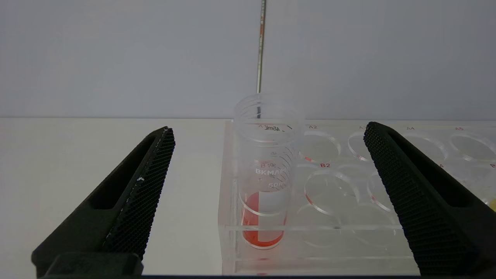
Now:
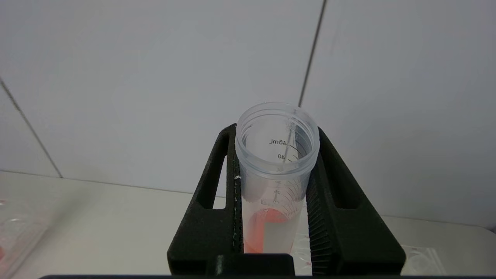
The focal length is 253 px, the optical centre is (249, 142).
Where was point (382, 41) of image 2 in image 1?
out of view
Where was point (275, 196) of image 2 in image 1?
moved
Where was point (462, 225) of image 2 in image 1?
out of view
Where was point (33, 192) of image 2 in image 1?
out of view
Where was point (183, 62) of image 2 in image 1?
out of view
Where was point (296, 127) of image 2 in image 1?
moved
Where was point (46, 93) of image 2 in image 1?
out of view
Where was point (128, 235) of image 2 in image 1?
[2, 182]
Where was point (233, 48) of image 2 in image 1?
out of view
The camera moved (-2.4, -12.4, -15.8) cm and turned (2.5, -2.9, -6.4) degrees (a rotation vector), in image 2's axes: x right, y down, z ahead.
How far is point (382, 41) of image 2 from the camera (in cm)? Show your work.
Same point in image 1: out of view, so can't triangulate
Depth by eye ≈ 26.6 cm
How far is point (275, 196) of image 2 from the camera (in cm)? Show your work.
Same point in image 1: it moved, so can't triangulate
Depth by eye ≈ 10.3 cm
